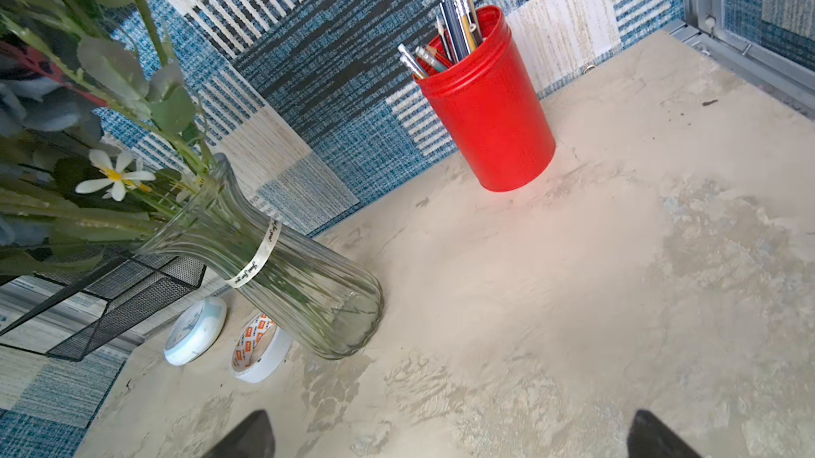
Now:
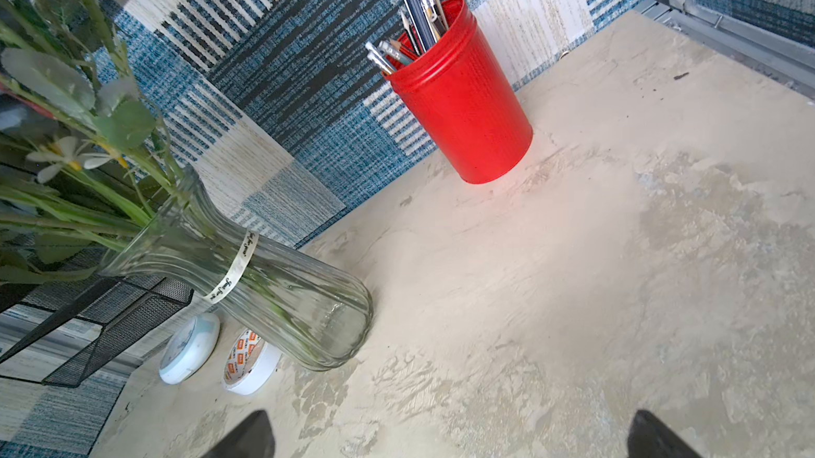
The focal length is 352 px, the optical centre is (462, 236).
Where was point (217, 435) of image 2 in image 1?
[222, 422]
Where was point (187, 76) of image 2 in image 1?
[213, 61]
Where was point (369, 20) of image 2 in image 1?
[399, 19]
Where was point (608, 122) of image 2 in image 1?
[634, 141]
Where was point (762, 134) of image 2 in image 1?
[790, 169]
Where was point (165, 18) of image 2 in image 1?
[197, 3]
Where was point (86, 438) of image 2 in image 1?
[85, 412]
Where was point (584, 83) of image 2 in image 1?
[609, 100]
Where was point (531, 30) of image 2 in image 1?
[559, 42]
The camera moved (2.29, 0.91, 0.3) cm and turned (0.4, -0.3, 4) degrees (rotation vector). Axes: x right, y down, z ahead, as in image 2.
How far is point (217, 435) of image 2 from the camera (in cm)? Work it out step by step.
Same point in image 1: (222, 422)
Lens distortion: small, but non-square pixels can throw off triangulation
Depth: about 44.8 cm
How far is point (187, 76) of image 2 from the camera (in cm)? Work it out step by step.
Same point in image 1: (213, 61)
Lens distortion: small, but non-square pixels can throw off triangulation
Depth: about 46.0 cm
